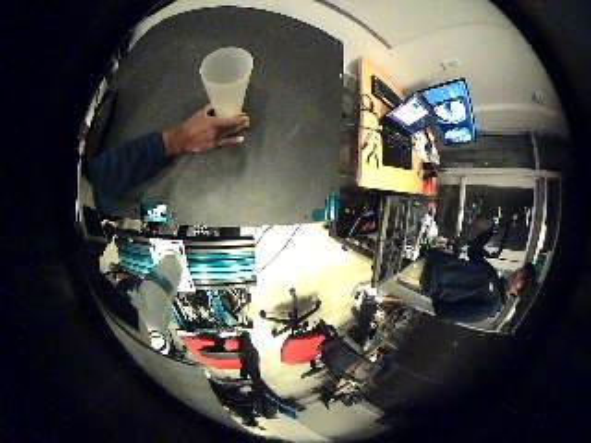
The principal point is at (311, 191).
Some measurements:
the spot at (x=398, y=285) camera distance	1905 millimeters
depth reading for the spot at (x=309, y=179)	419 millimeters
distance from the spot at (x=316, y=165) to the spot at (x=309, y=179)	53 millimeters
